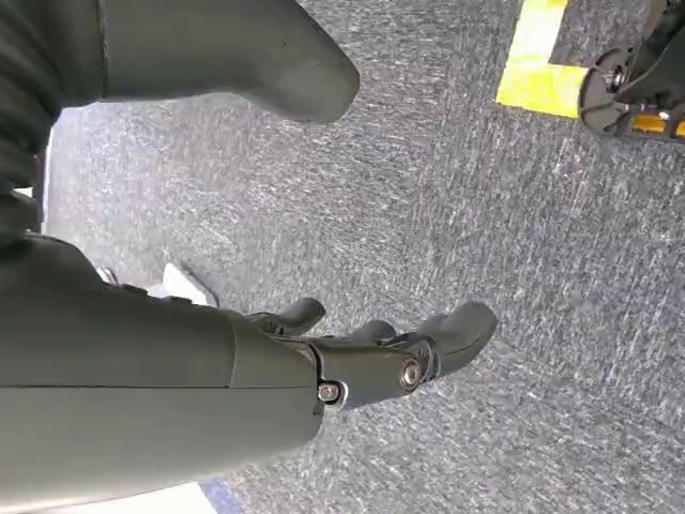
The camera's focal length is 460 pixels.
> From where this photo was taken, how far away is pixel 162,254?
Approximately 153.4 cm.
> Quick sanity check: pixel 454,46 more than 30 cm out from the camera?
yes
> Checking: how far is pixel 551,347 from my camera right now?
The camera is 60.2 cm from pixel 551,347.
> How far apart are pixel 162,254 and pixel 454,46 in real space, point to point?
~116.4 cm
> What's the range from the camera to pixel 510,93?
Its depth is about 64.2 cm.
> distance camera pixel 402,53
Roughly 78.0 cm.
